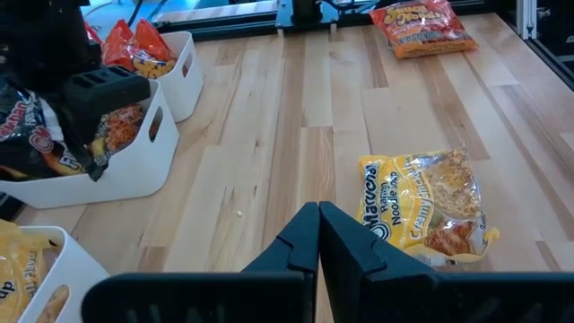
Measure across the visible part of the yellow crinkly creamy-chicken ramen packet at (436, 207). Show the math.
True size ~ 10.1 cm
Opposite edges: (357, 215), (480, 204)
Size in pixels = sqrt((480 - 357)**2 + (215 - 204)**2) = 123 px
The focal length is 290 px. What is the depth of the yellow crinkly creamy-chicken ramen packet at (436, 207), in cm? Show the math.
Distance from the camera = focal length * true size / size in pixels = 290 * 10.1 / 123 = 23.8 cm
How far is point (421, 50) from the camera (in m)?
0.464
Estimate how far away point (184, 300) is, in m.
0.035
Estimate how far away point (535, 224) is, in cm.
27.1
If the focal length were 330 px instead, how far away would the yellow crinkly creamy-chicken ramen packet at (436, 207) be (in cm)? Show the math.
Distance from the camera = focal length * true size / size in pixels = 330 * 10.1 / 123 = 27.1 cm
